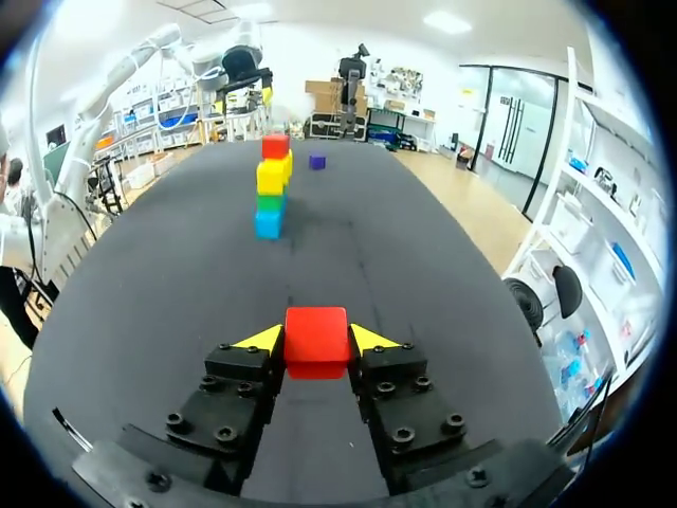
**Given the point at <281, 82> and the red cube at <315, 341>, return the one closer to the camera.**
red cube at <315, 341>

**Please report the distance between the lens and the point at <477, 399>. I need it in meters. Digits only.**
0.131

**What's the camera's distance to the point at <488, 302> in meters? Digits only.**
0.222

